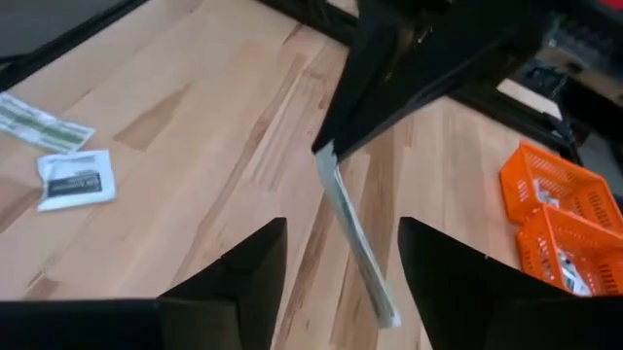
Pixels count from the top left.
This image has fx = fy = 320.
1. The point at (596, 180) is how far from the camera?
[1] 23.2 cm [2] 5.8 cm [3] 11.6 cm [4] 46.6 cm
4
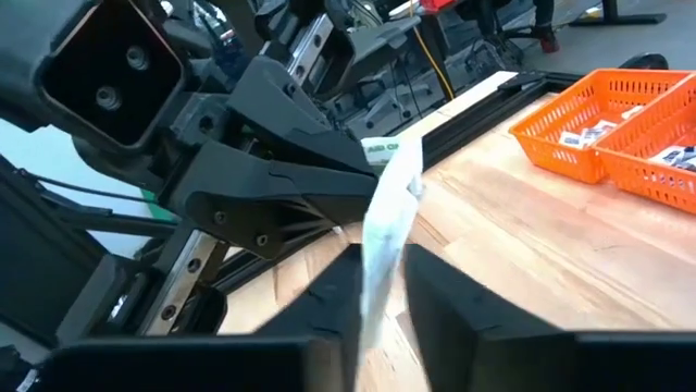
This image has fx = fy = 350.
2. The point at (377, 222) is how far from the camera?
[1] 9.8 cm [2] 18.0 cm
1
